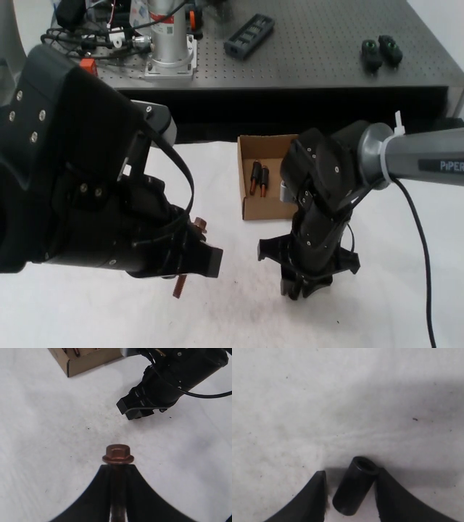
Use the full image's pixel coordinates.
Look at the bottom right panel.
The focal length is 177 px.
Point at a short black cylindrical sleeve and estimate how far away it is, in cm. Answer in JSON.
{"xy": [355, 486], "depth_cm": 10.9}
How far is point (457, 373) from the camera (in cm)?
10.2
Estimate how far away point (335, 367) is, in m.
0.109
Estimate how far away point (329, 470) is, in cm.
12.9
